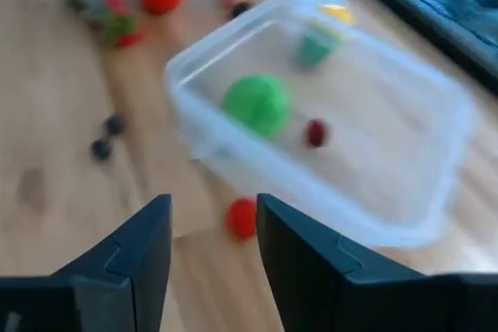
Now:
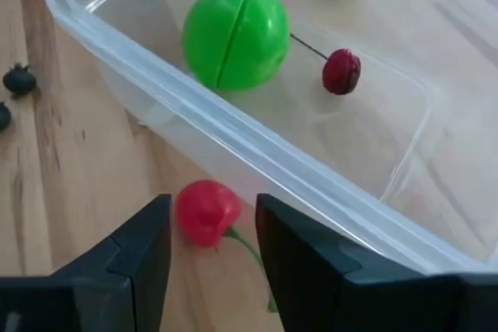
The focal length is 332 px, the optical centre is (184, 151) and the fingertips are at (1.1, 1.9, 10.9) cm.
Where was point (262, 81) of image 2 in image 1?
[273, 132]
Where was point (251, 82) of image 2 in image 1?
[267, 132]
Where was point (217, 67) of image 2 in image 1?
[249, 124]
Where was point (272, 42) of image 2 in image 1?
[280, 112]
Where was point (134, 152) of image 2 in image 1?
[194, 177]
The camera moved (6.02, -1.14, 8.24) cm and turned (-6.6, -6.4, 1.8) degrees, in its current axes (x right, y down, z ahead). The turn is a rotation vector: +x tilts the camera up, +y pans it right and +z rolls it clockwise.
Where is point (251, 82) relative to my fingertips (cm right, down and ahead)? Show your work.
Same point in image 1: (267, 132)
Lens distortion: small
With the camera's turn undone = (267, 132) rotated by (6.6, 6.4, -1.8) degrees = (308, 88)
Parallax in x = 308 - 251 = 57 px
Pixels from centre = 308 - 184 = 124 px
Depth = (focal length * move right - pixels from centre * move ahead) / parallax = (332 * 6.02 - 124 * 8.24) / 57 = (1998.64 - 1021.76) / 57 = 976.88 / 57 = 17.1 cm
Right of the camera = (x - centre x) * depth / focal length = (251 - 184) * 17.1 / 332 = 3.5 cm
Down from the camera = (y - centre y) * depth / focal length = (82 - 151) * 17.1 / 332 = -3.6 cm
Offset = (right, down, depth) - fingertips = (3.5, -3.6, 17.1) - (1.1, 1.9, 10.9) = (2.4, -5.5, 6.2) cm
Is that point where the fingertips would close? no
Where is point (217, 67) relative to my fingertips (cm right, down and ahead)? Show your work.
Same point in image 1: (249, 124)
Lens distortion: small
With the camera's turn undone = (249, 124) rotated by (6.6, 6.4, -1.8) degrees = (288, 81)
Parallax in x = 288 - 217 = 71 px
Pixels from centre = 288 - 184 = 104 px
Depth = (focal length * move right - pixels from centre * move ahead) / parallax = (332 * 6.02 - 104 * 8.24) / 71 = (1998.64 - 856.96) / 71 = 1141.68 / 71 = 16.1 cm
Right of the camera = (x - centre x) * depth / focal length = (217 - 184) * 16.1 / 332 = 1.6 cm
Down from the camera = (y - centre y) * depth / focal length = (67 - 151) * 16.1 / 332 = -4.1 cm
Offset = (right, down, depth) - fingertips = (1.6, -4.1, 16.1) - (1.1, 1.9, 10.9) = (0.5, -6.0, 5.2) cm
Is that point where the fingertips would close? no
